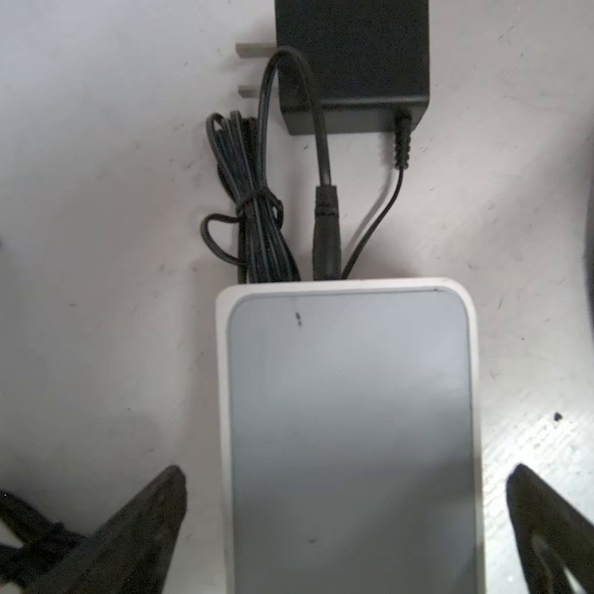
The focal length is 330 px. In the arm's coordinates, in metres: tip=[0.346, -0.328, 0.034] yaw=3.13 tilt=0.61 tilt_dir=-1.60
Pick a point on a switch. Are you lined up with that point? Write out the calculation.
Switch: pixel (349, 437)
Where the gripper would land if lowered vertically: (341, 482)
Offset right in the picture ~ 0.002 m
Offset up in the picture ~ 0.013 m
Picture right, in the arm's axes = (cos(yaw), sin(yaw)) = (cos(3.13), sin(3.13)) = (-1.000, 0.012)
Picture up, in the arm's axes = (-sin(yaw), cos(yaw)) = (-0.012, -1.000)
Move = offset right * picture right + offset up * picture up = 0.002 * (-1.000, 0.012) + 0.013 * (-0.012, -1.000) = (-0.002, -0.013) m
Target = tip + move = (0.346, -0.328) + (-0.002, -0.013) = (0.344, -0.341) m
Length of the move = sqrt((-0.002)**2 + (-0.013)**2) = 0.013 m
Lined up (within 0.02 m)? 0.013 < 0.02, so yes
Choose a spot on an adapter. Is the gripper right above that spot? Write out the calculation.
Adapter: pixel (351, 62)
Where the gripper would land if lowered vertically: (341, 482)
Offset right in the picture ~ 0.004 m
Offset up in the picture ~ 0.118 m
Picture right, in the arm's axes = (cos(yaw), sin(yaw)) = (cos(3.13), sin(3.13)) = (-1.000, 0.012)
Picture up, in the arm's axes = (-sin(yaw), cos(yaw)) = (-0.012, -1.000)
Move = offset right * picture right + offset up * picture up = 0.004 * (-1.000, 0.012) + 0.118 * (-0.012, -1.000) = (-0.005, -0.118) m
Target = tip + move = (0.346, -0.328) + (-0.005, -0.118) = (0.341, -0.446) m
Length of the move = sqrt((-0.005)**2 + (-0.118)**2) = 0.118 m
Lined up (within 0.02 m)? 0.118 >= 0.02, so no
